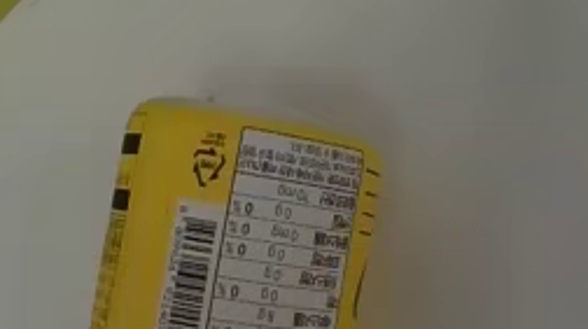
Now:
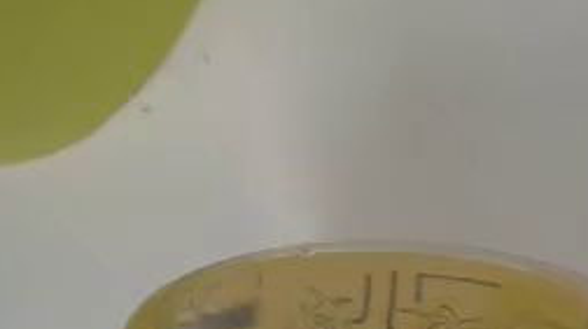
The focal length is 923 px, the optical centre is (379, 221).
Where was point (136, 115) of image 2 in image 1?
[23, 13]
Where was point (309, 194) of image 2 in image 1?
[159, 44]
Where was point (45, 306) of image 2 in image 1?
out of view
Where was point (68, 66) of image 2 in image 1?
out of view
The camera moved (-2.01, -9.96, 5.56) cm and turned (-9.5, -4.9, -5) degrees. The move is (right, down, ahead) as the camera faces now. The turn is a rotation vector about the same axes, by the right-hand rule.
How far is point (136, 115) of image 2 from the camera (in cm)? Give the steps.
In image 1: (23, 13)
Lens distortion: small
Without the rotation = (23, 13) rotated by (9.5, 4.9, 5) degrees = (121, -175)
Parallax in y = -175 - 115 = -290 px
Pixels from centre = -175 - 221 = -396 px
Depth = (focal length * move down - pixels from centre * move ahead) / parallax = (923 * (-9.96) - (-396) * 5.56) / (-290) = (-9193.08 - (-2201.76)) / (-290) = -6991.32 / (-290) = 24.1 cm
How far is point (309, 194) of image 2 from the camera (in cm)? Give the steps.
In image 1: (159, 44)
Lens distortion: small
Without the rotation = (159, 44) rotated by (9.5, 4.9, 5) degrees = (256, -133)
Parallax in y = -133 - 194 = -327 px
Pixels from centre = -133 - 221 = -354 px
Depth = (focal length * move down - pixels from centre * move ahead) / parallax = (923 * (-9.96) - (-354) * 5.56) / (-327) = (-9193.08 - (-1968.24)) / (-327) = -7224.84 / (-327) = 22.1 cm
